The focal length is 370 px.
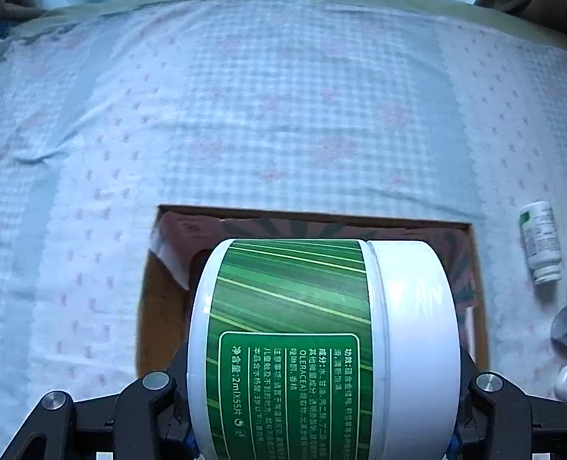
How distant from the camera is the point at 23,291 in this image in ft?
1.274

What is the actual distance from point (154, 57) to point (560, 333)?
2.302ft

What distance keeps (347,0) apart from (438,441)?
675 millimetres

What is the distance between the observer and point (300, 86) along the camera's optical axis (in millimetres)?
484

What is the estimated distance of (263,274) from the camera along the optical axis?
0.294 feet

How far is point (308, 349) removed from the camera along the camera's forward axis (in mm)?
76

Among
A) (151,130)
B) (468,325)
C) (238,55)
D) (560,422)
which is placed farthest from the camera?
(238,55)

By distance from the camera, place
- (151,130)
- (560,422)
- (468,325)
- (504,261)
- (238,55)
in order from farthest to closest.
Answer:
(238,55), (151,130), (504,261), (468,325), (560,422)

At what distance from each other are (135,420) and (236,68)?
519 millimetres

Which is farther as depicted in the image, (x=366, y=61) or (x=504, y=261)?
(x=366, y=61)

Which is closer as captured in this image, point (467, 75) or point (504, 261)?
point (504, 261)

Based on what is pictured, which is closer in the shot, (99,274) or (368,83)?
(99,274)

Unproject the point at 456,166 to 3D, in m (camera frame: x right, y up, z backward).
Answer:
(0.223, 0.083, -0.432)

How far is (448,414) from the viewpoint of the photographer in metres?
0.069

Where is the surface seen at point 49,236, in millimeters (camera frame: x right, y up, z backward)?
(-315, -10, -415)

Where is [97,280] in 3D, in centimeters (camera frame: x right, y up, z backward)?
(-22.3, -6.1, -39.2)

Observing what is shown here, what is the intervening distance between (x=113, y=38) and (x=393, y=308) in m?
0.683

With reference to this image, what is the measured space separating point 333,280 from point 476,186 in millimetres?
415

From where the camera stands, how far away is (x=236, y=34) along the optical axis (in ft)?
1.736

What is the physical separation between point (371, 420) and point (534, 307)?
16.27 inches

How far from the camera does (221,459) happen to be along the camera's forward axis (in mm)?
76

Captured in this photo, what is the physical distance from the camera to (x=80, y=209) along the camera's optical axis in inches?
16.80

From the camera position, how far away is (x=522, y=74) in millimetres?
490
